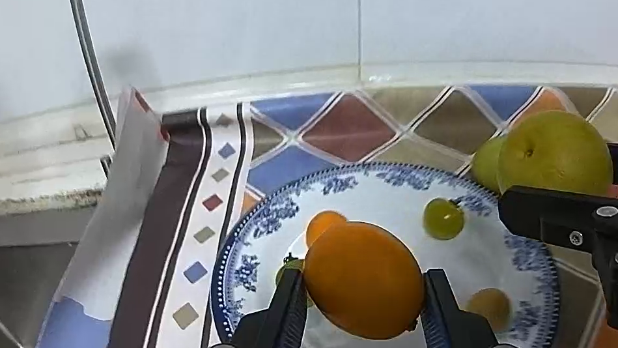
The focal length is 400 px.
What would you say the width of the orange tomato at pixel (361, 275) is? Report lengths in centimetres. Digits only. 3.6
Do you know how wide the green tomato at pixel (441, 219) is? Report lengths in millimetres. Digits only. 29
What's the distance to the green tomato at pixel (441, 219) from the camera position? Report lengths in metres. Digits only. 0.266
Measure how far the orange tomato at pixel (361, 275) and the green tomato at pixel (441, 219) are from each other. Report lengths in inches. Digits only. 6.8
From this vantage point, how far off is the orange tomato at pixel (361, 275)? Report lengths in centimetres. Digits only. 10.3
